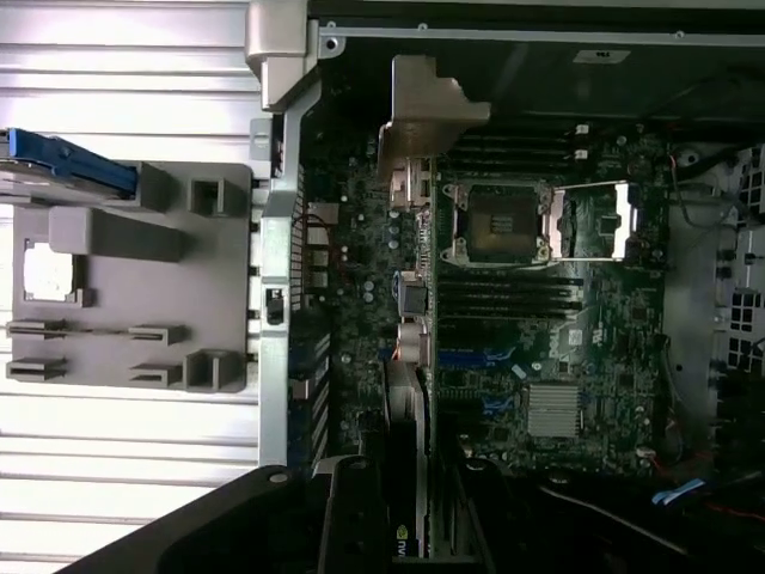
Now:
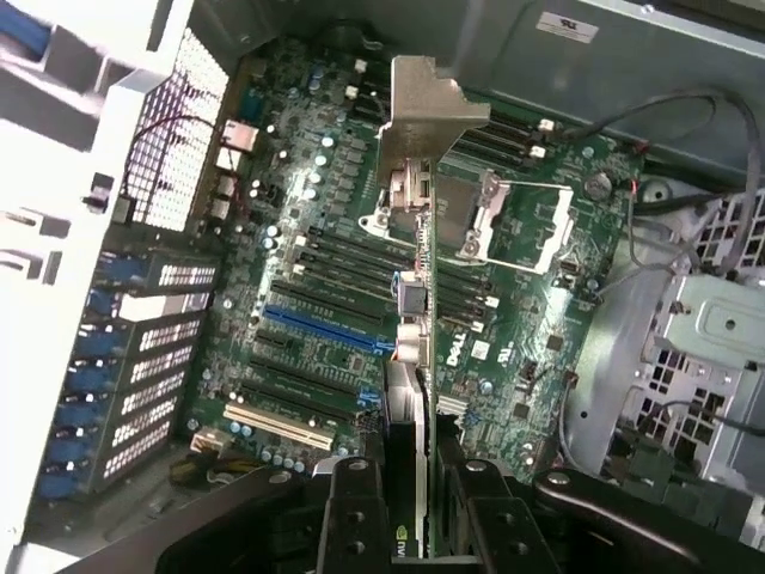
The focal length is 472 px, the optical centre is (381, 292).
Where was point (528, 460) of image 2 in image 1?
[645, 421]
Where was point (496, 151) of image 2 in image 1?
[543, 162]
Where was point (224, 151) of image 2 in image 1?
[312, 230]
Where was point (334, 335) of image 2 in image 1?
[446, 360]
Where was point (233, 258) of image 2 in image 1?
[340, 318]
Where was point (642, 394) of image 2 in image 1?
[725, 335]
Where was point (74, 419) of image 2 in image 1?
hidden
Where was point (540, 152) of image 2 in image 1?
[584, 154]
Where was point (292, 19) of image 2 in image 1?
[342, 102]
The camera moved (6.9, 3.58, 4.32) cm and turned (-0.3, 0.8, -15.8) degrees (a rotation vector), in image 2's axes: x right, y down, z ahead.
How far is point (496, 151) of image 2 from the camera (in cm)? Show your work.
In image 1: (543, 162)
Lens distortion: small
With the camera's turn undone = (543, 162) rotated by (0.3, -0.8, 15.8) degrees = (565, 208)
Disparity in x = 565 - 496 = 69 px
Pixels from centre = 565 - 381 = 184 px
Depth = (focal length · move right - pixels from centre · move ahead) / disparity = (472 · 6.9 - 184 · 4.32) / 69 = (3256.8 - 794.88) / 69 = 2461.92 / 69 = 35.7 cm
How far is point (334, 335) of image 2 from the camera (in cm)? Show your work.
In image 1: (446, 360)
Lens distortion: small
With the camera's turn undone = (446, 360) rotated by (0.3, -0.8, 15.8) degrees = (419, 372)
Disparity in x = 419 - 334 = 85 px
Pixels from centre = 419 - 381 = 38 px
Depth = (focal length · move right - pixels from centre · move ahead) / disparity = (472 · 6.9 - 38 · 4.32) / 85 = (3256.8 - 164.16) / 85 = 3092.64 / 85 = 36.4 cm
